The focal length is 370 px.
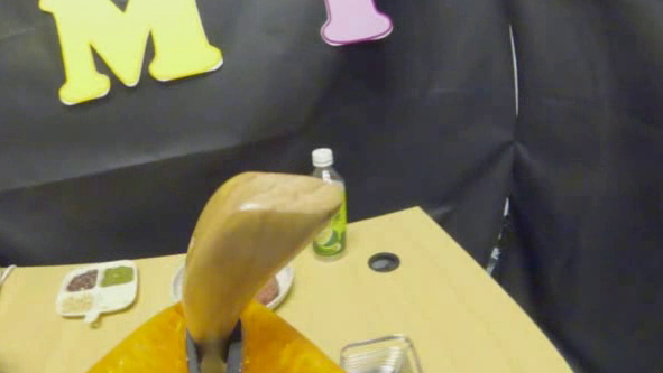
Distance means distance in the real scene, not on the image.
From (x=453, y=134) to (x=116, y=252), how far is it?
0.877m

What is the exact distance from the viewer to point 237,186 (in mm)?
93

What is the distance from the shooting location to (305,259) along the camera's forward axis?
0.624 m

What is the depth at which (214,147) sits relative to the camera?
0.697 metres

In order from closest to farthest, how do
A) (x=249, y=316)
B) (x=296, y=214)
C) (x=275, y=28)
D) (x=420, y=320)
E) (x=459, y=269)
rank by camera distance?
(x=296, y=214), (x=249, y=316), (x=420, y=320), (x=459, y=269), (x=275, y=28)

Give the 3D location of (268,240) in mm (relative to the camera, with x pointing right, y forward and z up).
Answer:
(-16, 91, -16)

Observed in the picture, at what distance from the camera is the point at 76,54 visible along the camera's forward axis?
1.760ft

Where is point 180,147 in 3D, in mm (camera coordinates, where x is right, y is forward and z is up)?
(-303, 673, 89)

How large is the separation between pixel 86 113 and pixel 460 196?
0.945 metres

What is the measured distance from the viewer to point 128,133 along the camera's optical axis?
62.9cm

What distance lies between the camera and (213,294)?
9.8cm

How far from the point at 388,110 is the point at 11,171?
86.4 cm

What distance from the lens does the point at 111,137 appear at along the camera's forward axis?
618mm

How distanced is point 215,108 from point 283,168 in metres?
0.205

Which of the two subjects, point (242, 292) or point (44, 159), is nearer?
point (242, 292)

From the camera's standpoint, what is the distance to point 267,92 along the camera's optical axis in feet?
2.279

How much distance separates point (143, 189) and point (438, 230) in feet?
1.980

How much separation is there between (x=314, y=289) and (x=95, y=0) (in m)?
0.747

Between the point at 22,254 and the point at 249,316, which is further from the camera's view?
the point at 22,254

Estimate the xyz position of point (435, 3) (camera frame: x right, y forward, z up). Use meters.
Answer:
(0.290, 0.739, 0.468)

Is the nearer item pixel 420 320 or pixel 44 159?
pixel 420 320

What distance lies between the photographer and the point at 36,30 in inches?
18.67

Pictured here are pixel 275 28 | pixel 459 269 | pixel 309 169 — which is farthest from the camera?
pixel 309 169
